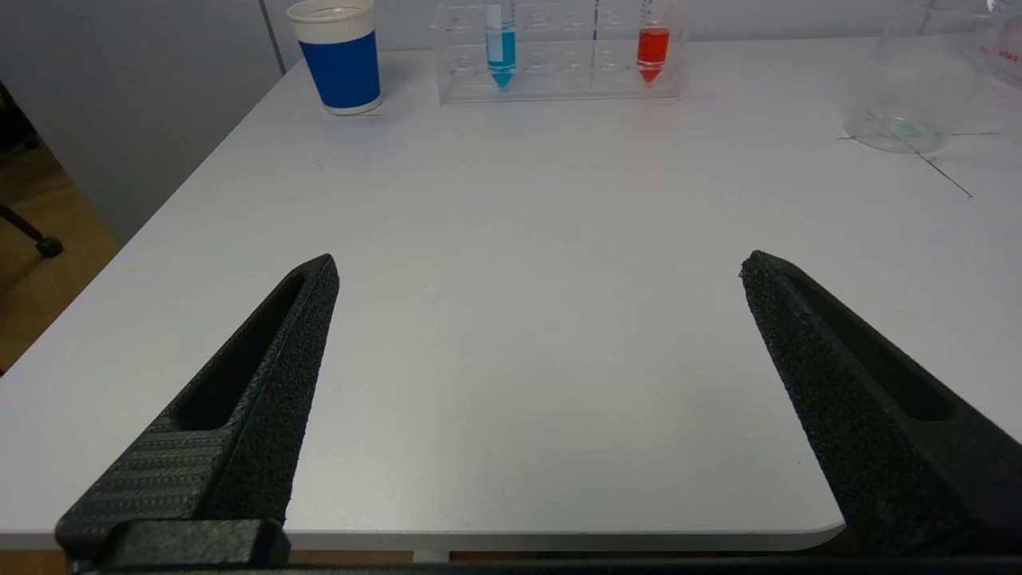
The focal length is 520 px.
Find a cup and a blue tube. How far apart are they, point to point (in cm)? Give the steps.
Cup: pixel (342, 56), depth ≈ 46.9 cm
Blue tube: pixel (501, 44), depth ≈ 49.2 cm
Gap across the image ≈ 14.8 cm
Depth gap = 49.2 - 46.9 = 2.3 cm
Total distance = √(gap across the image² + depth gap²) = √(14.8² + 2.3²) = 15.0 cm
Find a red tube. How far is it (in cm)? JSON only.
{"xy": [653, 48], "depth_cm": 48.3}
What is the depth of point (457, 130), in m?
0.477
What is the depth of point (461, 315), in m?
0.301
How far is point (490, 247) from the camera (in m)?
0.347
